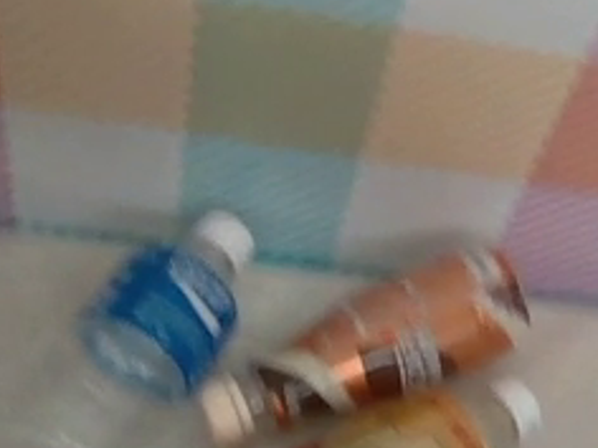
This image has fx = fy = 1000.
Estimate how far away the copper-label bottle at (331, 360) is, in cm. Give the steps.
Actual size ≈ 16.4 cm
Edges: (202, 409), (520, 290)
Size in the image = √((520 − 202)² + (409 − 290)²) = 340 px
Depth = focal length × actual size ÷ size in the image = 1000 × 16.4 ÷ 340 = 48.2 cm
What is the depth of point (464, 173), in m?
0.513
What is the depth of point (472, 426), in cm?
44.0
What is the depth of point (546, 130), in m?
0.487
